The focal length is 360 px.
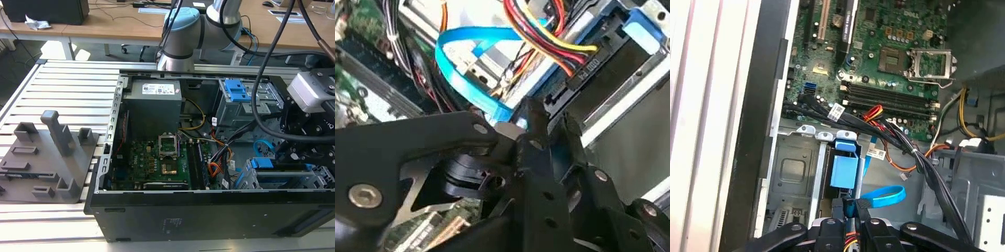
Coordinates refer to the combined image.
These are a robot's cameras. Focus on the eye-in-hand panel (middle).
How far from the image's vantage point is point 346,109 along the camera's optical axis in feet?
1.15

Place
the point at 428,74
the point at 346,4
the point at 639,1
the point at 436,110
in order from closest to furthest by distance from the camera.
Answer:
1. the point at 639,1
2. the point at 428,74
3. the point at 436,110
4. the point at 346,4

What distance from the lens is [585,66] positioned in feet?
0.49

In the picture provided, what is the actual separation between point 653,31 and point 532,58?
0.10 meters

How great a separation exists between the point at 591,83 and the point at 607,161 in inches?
5.37

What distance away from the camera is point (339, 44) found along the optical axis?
303 mm

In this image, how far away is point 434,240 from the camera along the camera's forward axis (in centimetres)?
39.5

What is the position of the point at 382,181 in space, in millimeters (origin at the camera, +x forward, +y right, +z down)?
(77, -26, 12)

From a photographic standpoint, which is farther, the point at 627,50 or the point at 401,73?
the point at 401,73

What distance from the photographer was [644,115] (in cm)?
28.0

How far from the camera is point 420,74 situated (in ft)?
0.88

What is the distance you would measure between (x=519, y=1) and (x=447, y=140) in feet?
0.29

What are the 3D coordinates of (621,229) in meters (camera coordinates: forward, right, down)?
(0.089, 0.031, 0.027)

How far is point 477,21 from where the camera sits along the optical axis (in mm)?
313

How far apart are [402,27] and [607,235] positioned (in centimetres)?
21.2

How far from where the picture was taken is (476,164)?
11.1 centimetres

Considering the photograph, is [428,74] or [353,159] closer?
[353,159]

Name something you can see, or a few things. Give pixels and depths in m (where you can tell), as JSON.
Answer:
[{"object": "flat blue wire", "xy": [472, 33]}, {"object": "black plug", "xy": [584, 67], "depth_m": 0.151}]
